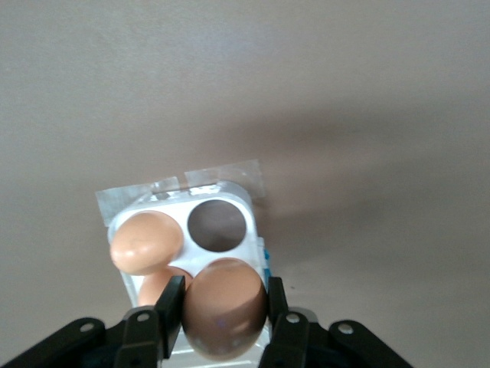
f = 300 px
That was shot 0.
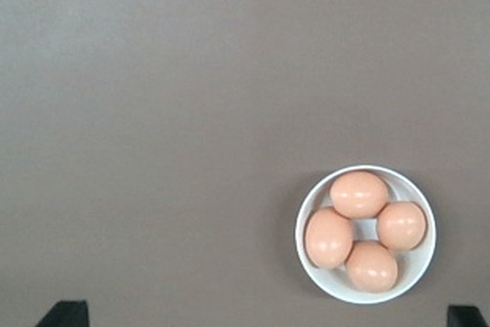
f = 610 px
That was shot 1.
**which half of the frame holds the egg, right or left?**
right

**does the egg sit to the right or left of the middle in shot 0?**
left

